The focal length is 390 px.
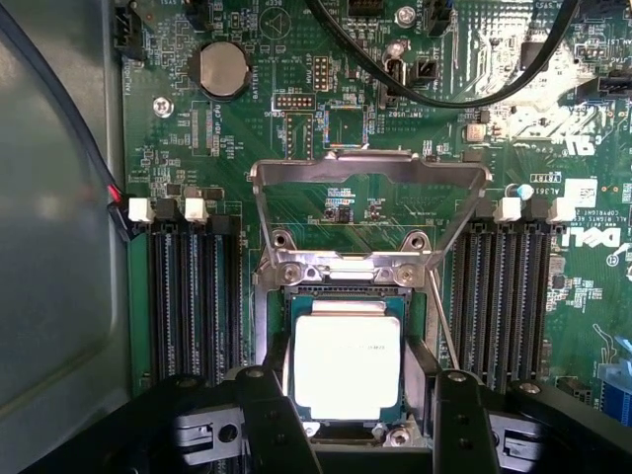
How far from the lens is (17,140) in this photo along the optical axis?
0.102m

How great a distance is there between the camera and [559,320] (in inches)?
6.42

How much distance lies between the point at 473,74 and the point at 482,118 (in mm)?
18

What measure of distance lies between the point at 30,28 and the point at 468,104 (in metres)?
0.140

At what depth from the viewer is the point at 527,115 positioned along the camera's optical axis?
154 mm

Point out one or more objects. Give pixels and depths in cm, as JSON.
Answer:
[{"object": "cpu", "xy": [348, 367], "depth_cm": 14.2}]

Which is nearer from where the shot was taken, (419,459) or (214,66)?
(419,459)

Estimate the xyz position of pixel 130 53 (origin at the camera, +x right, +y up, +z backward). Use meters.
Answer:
(-0.071, 0.072, -0.147)

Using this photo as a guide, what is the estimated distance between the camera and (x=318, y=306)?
0.498 ft

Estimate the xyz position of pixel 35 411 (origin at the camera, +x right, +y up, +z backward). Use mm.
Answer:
(-81, -49, -110)

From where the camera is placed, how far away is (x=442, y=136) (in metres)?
0.155

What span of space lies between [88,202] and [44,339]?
4.7 centimetres

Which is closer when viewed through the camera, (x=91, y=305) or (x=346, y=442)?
(x=91, y=305)

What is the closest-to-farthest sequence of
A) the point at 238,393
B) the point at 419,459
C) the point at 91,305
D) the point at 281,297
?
the point at 419,459
the point at 238,393
the point at 91,305
the point at 281,297

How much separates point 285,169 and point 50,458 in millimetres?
77

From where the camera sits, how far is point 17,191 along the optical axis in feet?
0.335

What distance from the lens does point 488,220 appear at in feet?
0.476

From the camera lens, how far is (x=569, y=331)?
163mm
